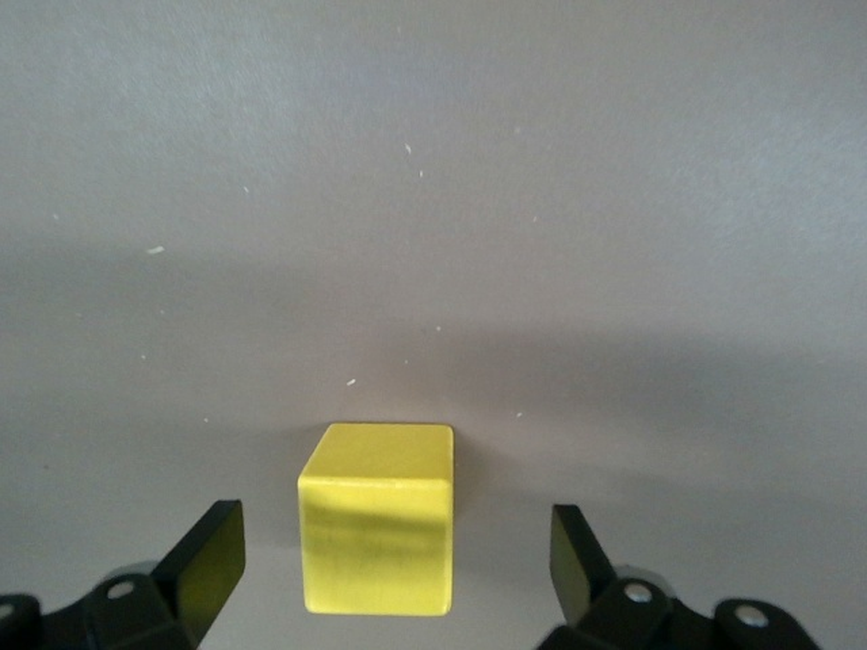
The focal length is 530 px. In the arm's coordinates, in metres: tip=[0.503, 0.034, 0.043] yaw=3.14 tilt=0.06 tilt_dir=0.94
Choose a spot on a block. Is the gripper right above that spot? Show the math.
Block: pixel (375, 516)
Going straight down, the gripper lands at: (403, 513)
Offset right in the image ~ -0.009 m
Offset up in the image ~ -0.001 m
Image right, in the arm's axes = (cos(yaw), sin(yaw)) = (cos(3.14), sin(3.14)) = (-1.000, 0.002)
Image up, in the arm's axes = (-sin(yaw), cos(yaw)) = (-0.002, -1.000)
Move = offset right * image right + offset up * image up = -0.009 * (-1.000, 0.002) + (-0.001) * (-0.002, -1.000) = (0.009, 0.001) m
New position = tip + move = (0.503, 0.034) + (0.009, 0.001) = (0.512, 0.035) m
Length of the move = sqrt(0.009**2 + 0.001**2) = 0.009 m
Lined up (within 0.02 m)? 0.009 < 0.02, so yes
